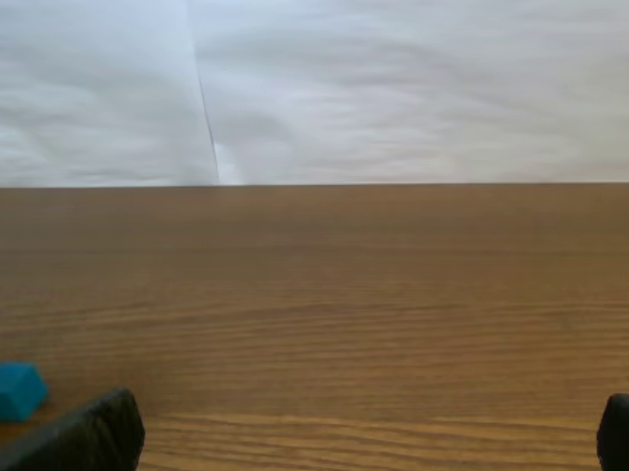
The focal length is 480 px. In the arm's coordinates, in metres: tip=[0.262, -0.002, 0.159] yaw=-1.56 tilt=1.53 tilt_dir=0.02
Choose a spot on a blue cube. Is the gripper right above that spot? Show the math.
Blue cube: pixel (9, 392)
Spot straight below the gripper: below the image
Gap right in the image ≈ -0.239 m
Gap up in the image ≈ 0.150 m
Image right, in the arm's axes = (cos(yaw), sin(yaw)) = (cos(-1.56), sin(-1.56)) = (0.011, -1.000)
Image up, in the arm's axes = (-sin(yaw), cos(yaw)) = (1.000, 0.011)
Move = gap right · image right + gap up · image up = -0.239 · (0.011, -1.000) + 0.150 · (1.000, 0.011) = (0.147, 0.241) m
New position = tip + move = (0.262, -0.002) + (0.147, 0.241) = (0.409, 0.239) m
Distance to move = √(0.147² + 0.241²) = 0.282 m
Lined up (within 0.02 m)? 0.282 ≥ 0.02, so no
